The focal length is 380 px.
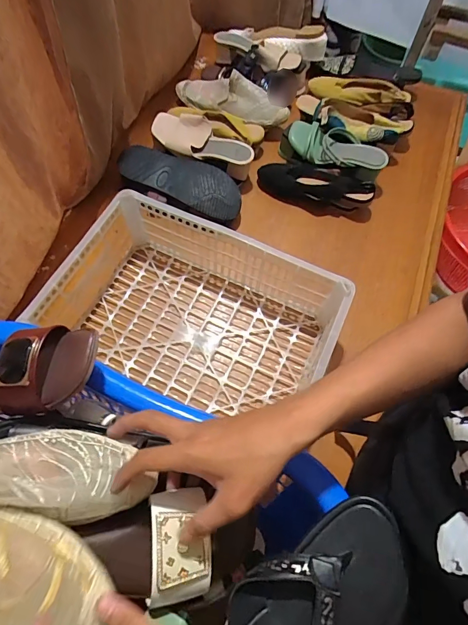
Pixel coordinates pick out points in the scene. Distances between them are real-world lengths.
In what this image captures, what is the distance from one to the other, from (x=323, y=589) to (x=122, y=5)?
905 mm

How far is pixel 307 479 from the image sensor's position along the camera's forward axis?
16.33 inches

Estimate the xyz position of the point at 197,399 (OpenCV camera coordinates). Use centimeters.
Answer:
(-6.4, 15.1, 66.0)

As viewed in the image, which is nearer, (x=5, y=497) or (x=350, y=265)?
(x=5, y=497)

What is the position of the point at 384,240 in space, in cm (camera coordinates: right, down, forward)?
(32.8, -15.6, 82.8)

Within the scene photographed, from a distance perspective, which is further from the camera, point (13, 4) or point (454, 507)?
point (13, 4)

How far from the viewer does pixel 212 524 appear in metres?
0.310

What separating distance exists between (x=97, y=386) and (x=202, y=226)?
0.334 metres

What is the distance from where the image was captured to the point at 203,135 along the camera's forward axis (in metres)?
0.804

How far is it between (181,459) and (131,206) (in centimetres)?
49.7

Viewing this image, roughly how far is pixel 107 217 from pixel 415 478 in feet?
1.902

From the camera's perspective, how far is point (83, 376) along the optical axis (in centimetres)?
39.1

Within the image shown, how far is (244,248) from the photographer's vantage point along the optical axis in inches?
25.99

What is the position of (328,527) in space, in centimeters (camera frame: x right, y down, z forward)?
(9.4, 21.3, 37.7)

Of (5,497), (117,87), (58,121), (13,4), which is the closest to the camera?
(5,497)

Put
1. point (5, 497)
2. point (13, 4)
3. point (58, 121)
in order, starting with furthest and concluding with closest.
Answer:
point (58, 121), point (13, 4), point (5, 497)

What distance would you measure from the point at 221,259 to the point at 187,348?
0.178m

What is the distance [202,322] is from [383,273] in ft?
1.322

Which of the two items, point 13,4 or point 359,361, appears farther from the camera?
point 13,4

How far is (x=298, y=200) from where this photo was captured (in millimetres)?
831

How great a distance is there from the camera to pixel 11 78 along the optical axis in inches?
19.47

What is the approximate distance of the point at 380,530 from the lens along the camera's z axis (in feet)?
1.190

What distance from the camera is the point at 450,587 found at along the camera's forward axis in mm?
273
